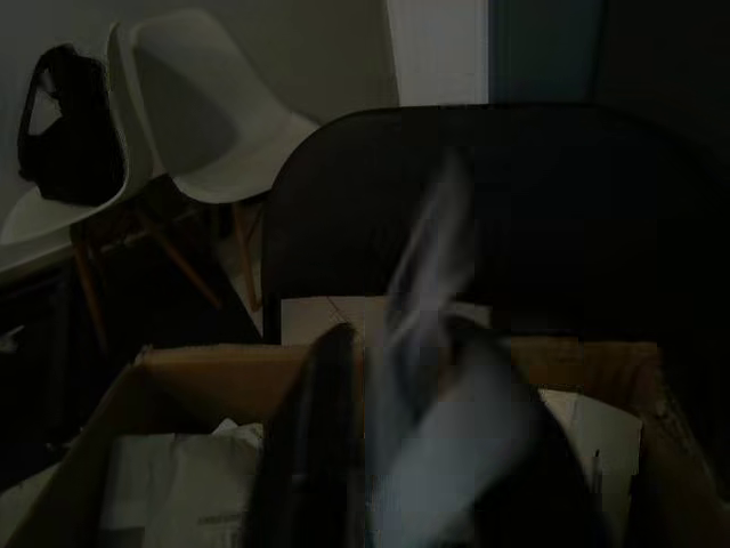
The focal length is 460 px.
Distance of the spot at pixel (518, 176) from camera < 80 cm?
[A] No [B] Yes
B
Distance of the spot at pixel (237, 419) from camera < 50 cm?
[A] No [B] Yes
B
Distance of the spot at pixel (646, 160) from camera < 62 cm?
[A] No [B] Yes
B
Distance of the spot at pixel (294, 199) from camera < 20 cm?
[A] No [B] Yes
A
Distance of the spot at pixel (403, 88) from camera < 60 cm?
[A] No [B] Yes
B
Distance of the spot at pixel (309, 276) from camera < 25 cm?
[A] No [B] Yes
A
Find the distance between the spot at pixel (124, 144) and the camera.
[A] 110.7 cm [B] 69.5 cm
A
